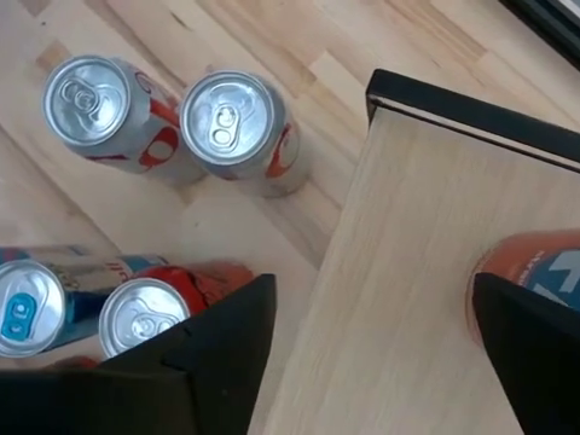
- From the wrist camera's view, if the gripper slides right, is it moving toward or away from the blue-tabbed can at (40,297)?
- Away from.
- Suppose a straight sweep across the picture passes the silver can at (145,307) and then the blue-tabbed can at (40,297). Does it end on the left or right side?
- Left.
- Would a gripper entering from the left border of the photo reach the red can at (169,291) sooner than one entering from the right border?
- Yes.
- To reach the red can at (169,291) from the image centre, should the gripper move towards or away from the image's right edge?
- Away from.
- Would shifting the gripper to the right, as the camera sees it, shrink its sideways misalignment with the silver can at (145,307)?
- No.
